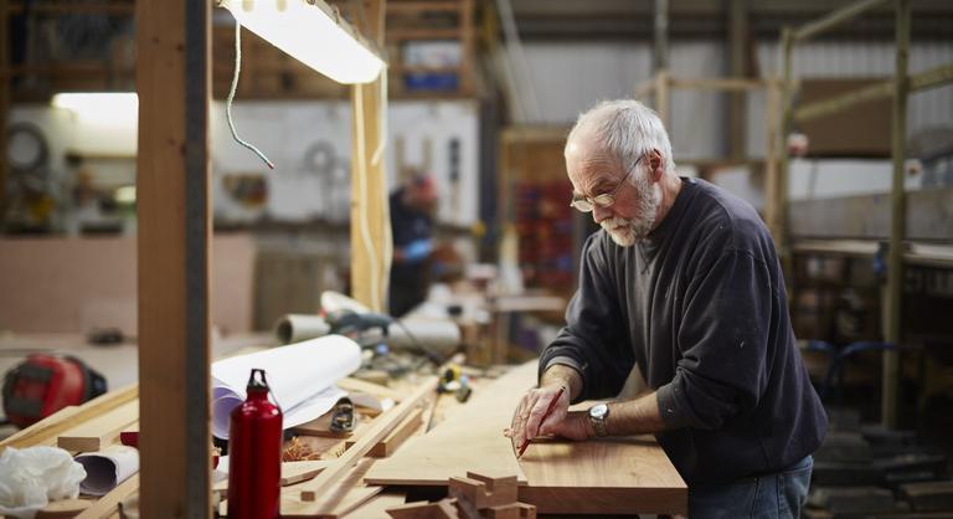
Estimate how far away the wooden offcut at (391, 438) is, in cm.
225.2
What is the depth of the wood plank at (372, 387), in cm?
278.3
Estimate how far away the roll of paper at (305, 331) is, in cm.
321.7
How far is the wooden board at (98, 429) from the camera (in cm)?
217.6
